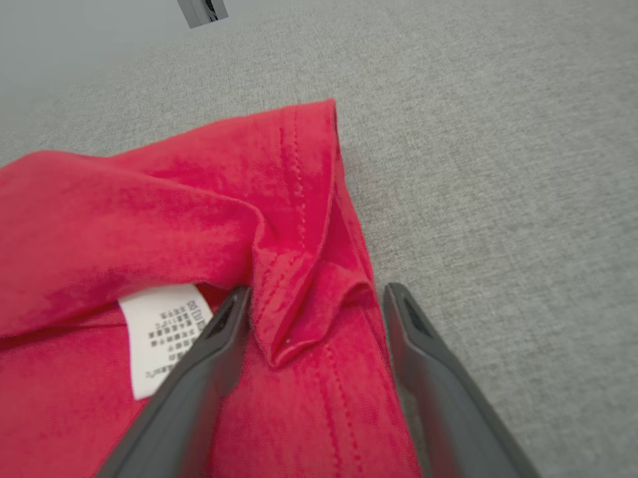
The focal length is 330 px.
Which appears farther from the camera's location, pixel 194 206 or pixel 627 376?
pixel 194 206

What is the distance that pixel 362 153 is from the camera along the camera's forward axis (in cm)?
13.0

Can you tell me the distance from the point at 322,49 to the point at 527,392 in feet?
0.616

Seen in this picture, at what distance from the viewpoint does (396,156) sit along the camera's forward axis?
12.6cm

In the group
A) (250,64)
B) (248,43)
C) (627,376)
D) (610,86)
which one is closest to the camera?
(627,376)

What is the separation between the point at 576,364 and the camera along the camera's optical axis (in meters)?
0.078

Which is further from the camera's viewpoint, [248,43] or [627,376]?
[248,43]

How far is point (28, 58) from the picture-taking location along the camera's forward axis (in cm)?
52.7

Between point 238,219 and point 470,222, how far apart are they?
0.072 metres

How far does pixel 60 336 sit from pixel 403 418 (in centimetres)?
11.0

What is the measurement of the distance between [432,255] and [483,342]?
0.093 ft

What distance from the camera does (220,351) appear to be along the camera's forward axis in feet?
0.255

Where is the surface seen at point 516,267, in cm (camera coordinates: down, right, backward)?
(0.8, 5.7, -9.4)

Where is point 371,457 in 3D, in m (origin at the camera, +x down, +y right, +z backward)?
(0.051, 0.012, -0.072)

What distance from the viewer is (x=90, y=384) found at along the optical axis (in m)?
0.094

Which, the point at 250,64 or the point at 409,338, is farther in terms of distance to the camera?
the point at 250,64

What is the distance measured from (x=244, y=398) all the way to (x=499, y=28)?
0.670 feet

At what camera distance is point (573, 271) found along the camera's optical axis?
9.1 cm

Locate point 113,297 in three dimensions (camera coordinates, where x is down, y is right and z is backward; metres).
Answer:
(0.018, -0.064, -0.100)

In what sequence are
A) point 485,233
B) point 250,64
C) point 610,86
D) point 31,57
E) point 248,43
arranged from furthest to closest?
point 31,57, point 248,43, point 250,64, point 610,86, point 485,233

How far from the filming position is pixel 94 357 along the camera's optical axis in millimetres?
98

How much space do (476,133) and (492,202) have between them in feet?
0.110

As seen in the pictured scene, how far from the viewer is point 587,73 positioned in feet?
0.455
